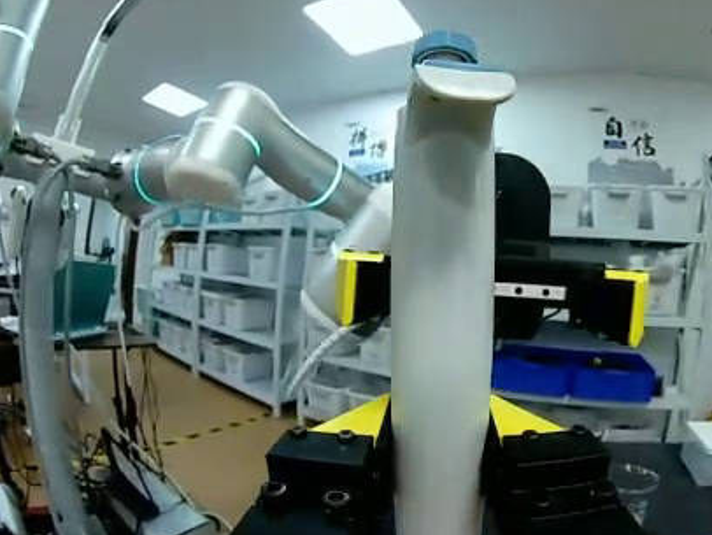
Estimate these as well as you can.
Estimate the distance from the camera to pixel 649,25.
A. 1.28 m B. 0.81 m
Answer:
A
What's the range from the camera to pixel 172,269?
A. 8.27 m B. 3.93 m C. 12.00 m D. 5.70 m
Answer:
B
closest to cam between pixel 470,30 and pixel 230,262?
A. pixel 470,30 B. pixel 230,262
Answer:
A
